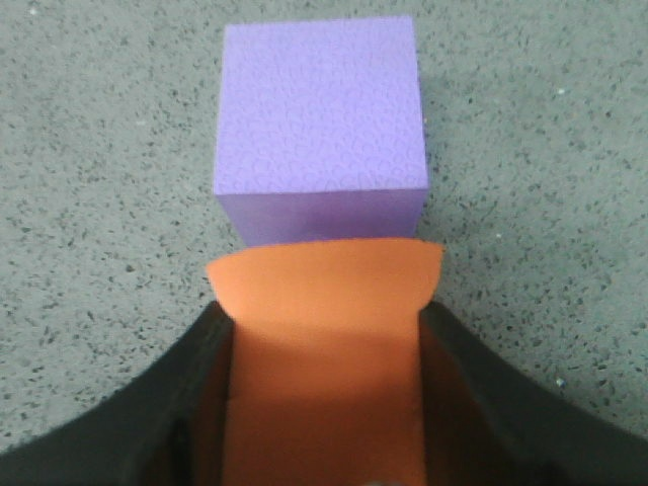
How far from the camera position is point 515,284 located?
18.3 centimetres

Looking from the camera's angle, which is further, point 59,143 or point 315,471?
point 59,143

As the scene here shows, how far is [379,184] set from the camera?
5.35 inches

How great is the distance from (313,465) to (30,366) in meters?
0.134

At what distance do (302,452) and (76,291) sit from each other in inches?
5.17

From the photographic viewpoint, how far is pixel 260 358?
0.106 metres

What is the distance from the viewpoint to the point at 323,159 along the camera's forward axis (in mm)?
140

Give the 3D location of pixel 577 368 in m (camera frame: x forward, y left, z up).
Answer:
(0.171, -0.086, -0.050)

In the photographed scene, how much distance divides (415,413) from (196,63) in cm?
18.7

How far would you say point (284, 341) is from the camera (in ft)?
0.346

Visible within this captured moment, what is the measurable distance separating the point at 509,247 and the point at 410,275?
0.093 metres

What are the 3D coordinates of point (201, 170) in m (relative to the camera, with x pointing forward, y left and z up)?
(0.210, 0.052, 0.021)

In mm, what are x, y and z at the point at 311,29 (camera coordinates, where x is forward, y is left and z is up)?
(159, 4, 61)

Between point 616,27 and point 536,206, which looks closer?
point 536,206

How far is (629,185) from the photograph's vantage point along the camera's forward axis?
0.640ft

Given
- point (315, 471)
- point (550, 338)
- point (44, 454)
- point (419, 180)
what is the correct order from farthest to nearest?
point (550, 338), point (419, 180), point (315, 471), point (44, 454)

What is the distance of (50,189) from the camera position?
0.693ft

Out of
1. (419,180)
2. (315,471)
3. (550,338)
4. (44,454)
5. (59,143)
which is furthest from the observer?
(59,143)

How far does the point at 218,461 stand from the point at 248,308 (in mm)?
30

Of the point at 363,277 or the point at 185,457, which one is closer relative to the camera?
the point at 185,457

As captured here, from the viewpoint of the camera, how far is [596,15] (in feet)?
0.746

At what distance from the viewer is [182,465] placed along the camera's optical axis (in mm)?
75

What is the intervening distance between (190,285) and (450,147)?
0.387 ft
